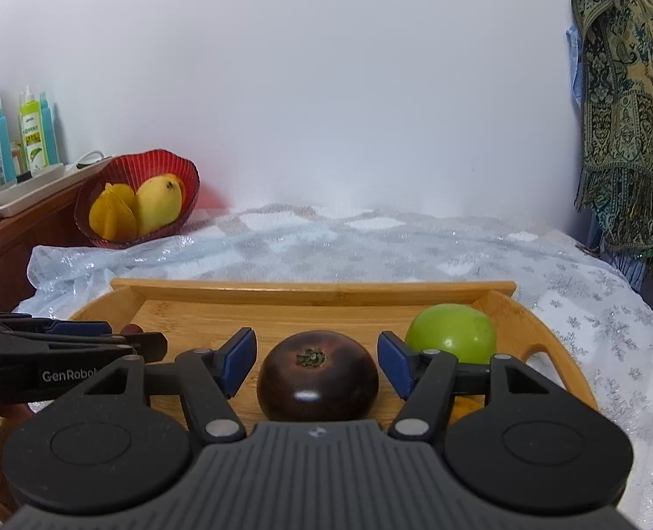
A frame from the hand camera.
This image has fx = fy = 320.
**Which is at less depth: pixel column 266, row 87 or pixel column 459, row 504?**
pixel column 459, row 504

**which is deeper pixel column 81, row 234 or pixel column 389, row 412**
pixel column 81, row 234

**what is distance of pixel column 95, row 159 to the camera
[centimeters] No need to be exact. Digits only.**
55

**Is it pixel column 488, row 303 or pixel column 574, row 272 that's farther from the camera?**
pixel column 574, row 272

**Please estimate how far pixel column 488, row 303 lies from pixel column 459, row 504. [centimeters] No need to be exact. Digits only.**
24

